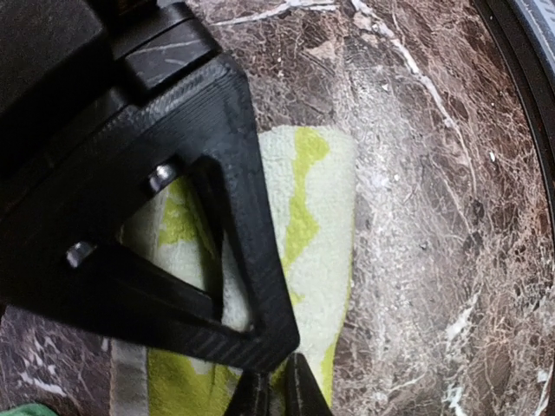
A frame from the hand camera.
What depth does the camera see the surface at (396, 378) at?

I'd say 117 millimeters.

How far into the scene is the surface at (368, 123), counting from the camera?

Depth: 132 millimeters.

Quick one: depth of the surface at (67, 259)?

43 millimeters from the camera.

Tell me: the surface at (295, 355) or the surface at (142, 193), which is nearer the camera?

The surface at (142, 193) is closer to the camera.

